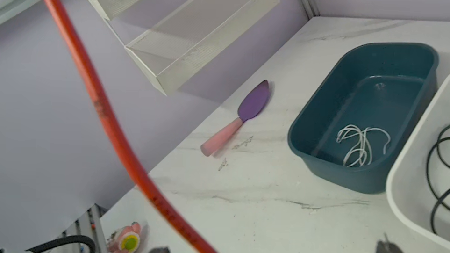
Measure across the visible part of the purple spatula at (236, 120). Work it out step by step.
Actual span: about 19.5 cm
Edges: (206, 155), (268, 86)
Span in the image = sqrt((268 - 206)^2 + (155 - 86)^2) = 93 px
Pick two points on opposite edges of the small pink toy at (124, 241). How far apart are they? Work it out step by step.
Actual span: about 5.5 cm
Edges: (108, 250), (139, 234)
Span in the image = sqrt((139 - 108)^2 + (250 - 234)^2) = 35 px
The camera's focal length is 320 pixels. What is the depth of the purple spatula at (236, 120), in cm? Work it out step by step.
Distance = focal length * actual span / span in the image = 320 * 19.5 / 93 = 67.1 cm
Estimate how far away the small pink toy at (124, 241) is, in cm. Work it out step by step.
Distance = focal length * actual span / span in the image = 320 * 5.5 / 35 = 50.3 cm
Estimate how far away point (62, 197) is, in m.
0.662
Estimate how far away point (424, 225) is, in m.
0.352
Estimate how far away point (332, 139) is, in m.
0.513
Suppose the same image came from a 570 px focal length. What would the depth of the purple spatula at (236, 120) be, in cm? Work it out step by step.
Distance = focal length * actual span / span in the image = 570 * 19.5 / 93 = 119.5 cm
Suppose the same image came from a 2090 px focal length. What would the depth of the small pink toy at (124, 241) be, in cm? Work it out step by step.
Distance = focal length * actual span / span in the image = 2090 * 5.5 / 35 = 328.4 cm
